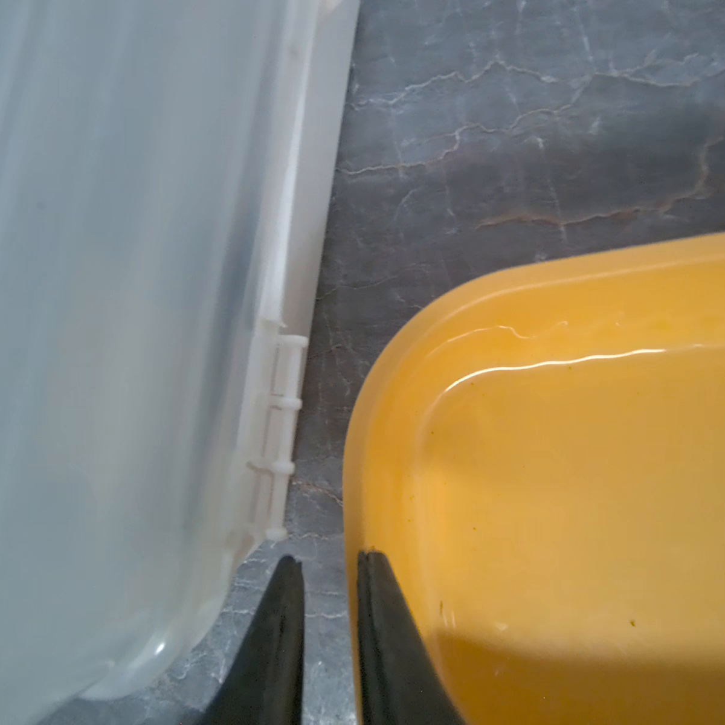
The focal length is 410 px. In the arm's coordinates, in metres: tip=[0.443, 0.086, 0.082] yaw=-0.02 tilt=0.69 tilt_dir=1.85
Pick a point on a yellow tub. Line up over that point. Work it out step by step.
Yellow tub: at (621, 474)
Going straight down, the gripper lands at: (359, 526)
Offset right in the picture ≈ 0.089 m
Offset up in the picture ≈ 0.018 m
Picture right, in the arm's axes = (cos(yaw), sin(yaw)) = (cos(-0.02), sin(-0.02)) = (1.000, -0.020)
Picture up, in the arm's axes = (-sin(yaw), cos(yaw)) = (0.020, 1.000)
Move = offset right · picture right + offset up · picture up = 0.089 · (1.000, -0.020) + 0.018 · (0.020, 1.000) = (0.089, 0.016) m
Target = tip + move = (0.443, 0.086) + (0.089, 0.016) = (0.532, 0.102) m
Length of the move = √(0.089² + 0.016²) = 0.090 m
Lined up already (within 0.02 m)? 0.090 ≥ 0.02, so no
